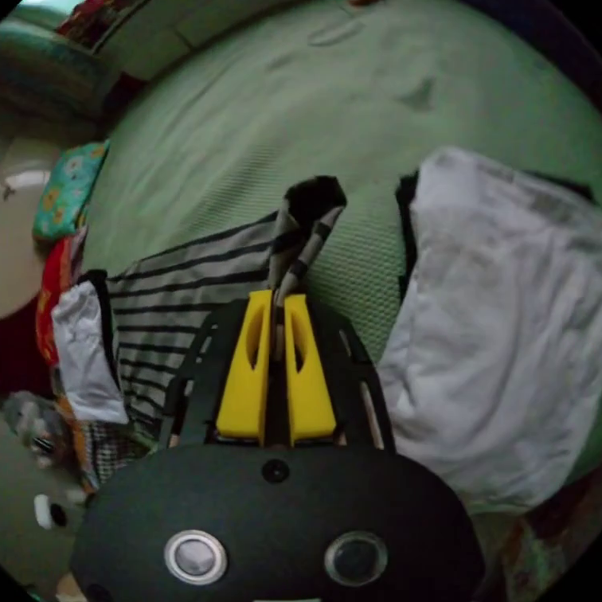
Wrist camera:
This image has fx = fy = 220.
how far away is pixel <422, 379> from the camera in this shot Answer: 17.9 centimeters
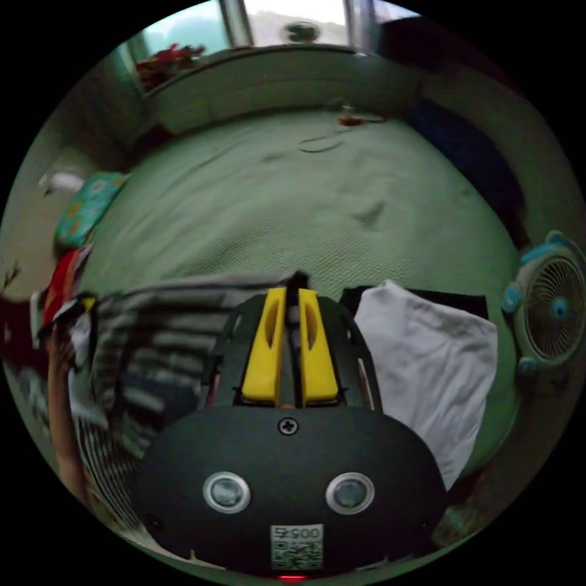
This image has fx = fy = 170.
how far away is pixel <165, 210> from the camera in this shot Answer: 43.5 centimeters
